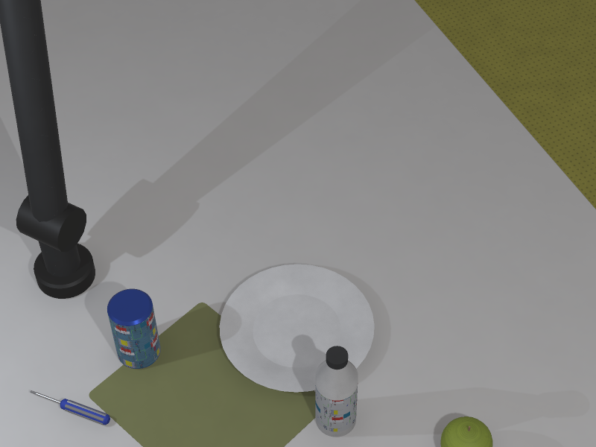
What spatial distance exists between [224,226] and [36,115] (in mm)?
448

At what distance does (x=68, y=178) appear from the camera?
2076 mm

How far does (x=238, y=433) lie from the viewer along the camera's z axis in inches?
69.14

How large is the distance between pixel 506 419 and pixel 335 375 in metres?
0.29

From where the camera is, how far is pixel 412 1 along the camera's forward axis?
2356mm

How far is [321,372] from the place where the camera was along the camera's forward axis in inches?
65.44

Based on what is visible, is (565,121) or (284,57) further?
(565,121)

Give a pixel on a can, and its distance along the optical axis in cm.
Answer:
(134, 328), 174.2 cm

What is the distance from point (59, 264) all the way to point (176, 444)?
345 millimetres

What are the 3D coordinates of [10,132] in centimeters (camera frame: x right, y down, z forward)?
(-51.1, -16.2, 214.8)

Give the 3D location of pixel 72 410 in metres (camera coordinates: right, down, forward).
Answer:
(-0.330, 0.273, 1.770)

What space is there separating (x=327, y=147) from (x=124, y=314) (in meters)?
0.54

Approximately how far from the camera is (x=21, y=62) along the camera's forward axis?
62.46 inches

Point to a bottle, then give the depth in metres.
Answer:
[336, 393], 1.658 metres

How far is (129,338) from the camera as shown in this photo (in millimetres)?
1761

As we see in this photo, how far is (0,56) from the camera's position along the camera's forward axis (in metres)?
2.27

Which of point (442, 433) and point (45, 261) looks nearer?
point (442, 433)

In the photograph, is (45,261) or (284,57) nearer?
(45,261)

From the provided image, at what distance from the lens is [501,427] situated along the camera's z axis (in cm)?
175.7
